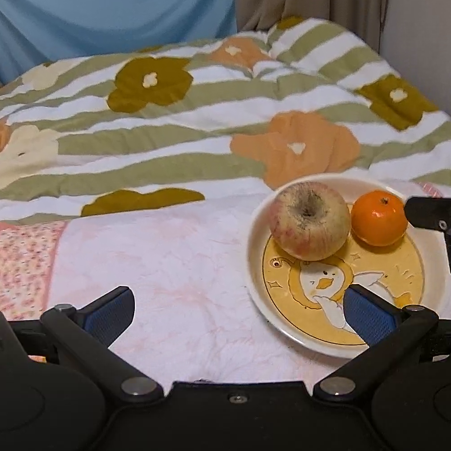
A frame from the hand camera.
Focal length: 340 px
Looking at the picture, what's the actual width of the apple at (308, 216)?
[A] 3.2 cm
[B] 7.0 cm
[B]
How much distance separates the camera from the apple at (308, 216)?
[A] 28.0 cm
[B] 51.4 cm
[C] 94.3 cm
[A]
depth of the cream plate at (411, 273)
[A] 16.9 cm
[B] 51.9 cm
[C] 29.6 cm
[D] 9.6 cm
[C]
